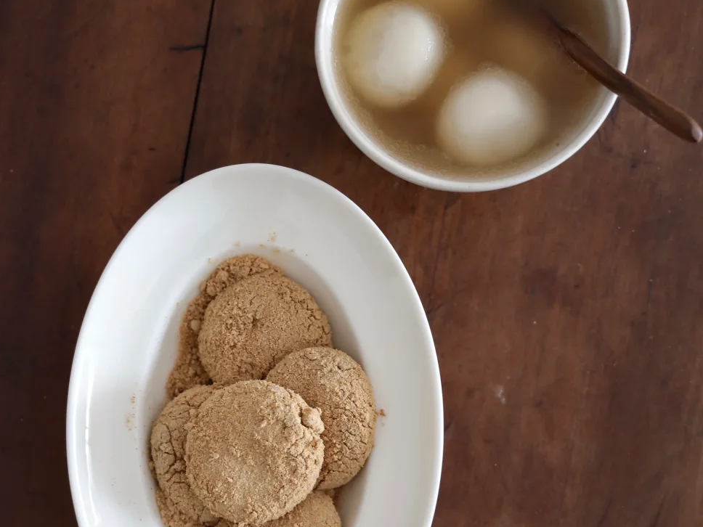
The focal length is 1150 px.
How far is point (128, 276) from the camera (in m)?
0.444
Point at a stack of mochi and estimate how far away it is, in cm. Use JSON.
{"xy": [260, 437], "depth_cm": 41.9}
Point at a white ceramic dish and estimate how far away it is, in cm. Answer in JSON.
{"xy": [137, 399], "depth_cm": 45.4}
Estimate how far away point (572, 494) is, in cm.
48.6
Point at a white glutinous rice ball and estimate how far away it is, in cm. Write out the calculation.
Pixel: (491, 117)
Edge pixels: (436, 136), (544, 100)
Size in pixels = √((544 − 436)² + (136 − 100)²) = 114 px
Real size ≈ 4.4 cm
Depth = focal length × real size / size in pixels = 1150 × 4.4 / 114 = 44.4 cm
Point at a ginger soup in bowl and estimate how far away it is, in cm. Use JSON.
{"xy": [469, 36], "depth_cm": 45.1}
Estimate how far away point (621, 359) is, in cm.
48.7
